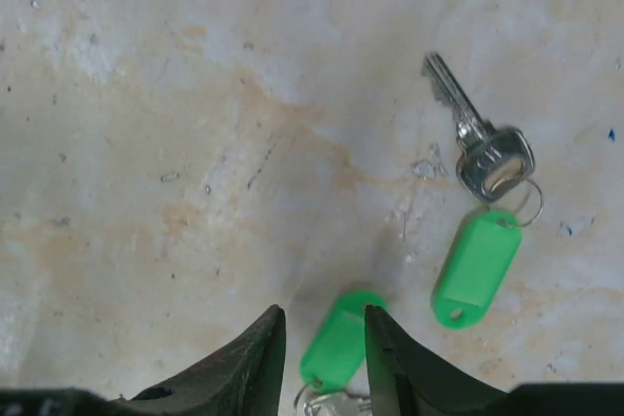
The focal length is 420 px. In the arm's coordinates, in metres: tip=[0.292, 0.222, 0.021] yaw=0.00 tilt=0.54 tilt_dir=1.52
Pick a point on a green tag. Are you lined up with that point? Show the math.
Green tag: at (487, 245)
Going straight down, the gripper lands at: (327, 301)
Offset right in the image ≈ 0.056 m
Offset up in the image ≈ 0.025 m
Image right, in the arm's axes = (cos(yaw), sin(yaw)) = (cos(0.00), sin(0.00)) = (1.000, 0.000)
Image up, in the arm's axes = (-sin(yaw), cos(yaw)) = (0.000, 1.000)
Move = offset right · image right + offset up · image up = 0.056 · (1.000, 0.000) + 0.025 · (0.000, 1.000) = (0.056, 0.025) m
Goal = tip + move = (0.292, 0.222) + (0.056, 0.025) = (0.348, 0.247) m
Distance to move = √(0.056² + 0.025²) = 0.061 m
Lined up (within 0.02 m)? 0.061 ≥ 0.02, so no
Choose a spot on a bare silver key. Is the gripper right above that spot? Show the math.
Bare silver key: at (496, 161)
Going straight down, the gripper lands at: (327, 301)
Offset right in the image ≈ 0.057 m
Offset up in the image ≈ 0.054 m
Image right, in the arm's axes = (cos(yaw), sin(yaw)) = (cos(0.00), sin(0.00)) = (1.000, 0.000)
Image up, in the arm's axes = (-sin(yaw), cos(yaw)) = (0.000, 1.000)
Move = offset right · image right + offset up · image up = 0.057 · (1.000, 0.000) + 0.054 · (0.000, 1.000) = (0.057, 0.054) m
Goal = tip + move = (0.292, 0.222) + (0.057, 0.054) = (0.349, 0.276) m
Distance to move = √(0.057² + 0.054²) = 0.079 m
Lined up (within 0.02 m)? 0.079 ≥ 0.02, so no
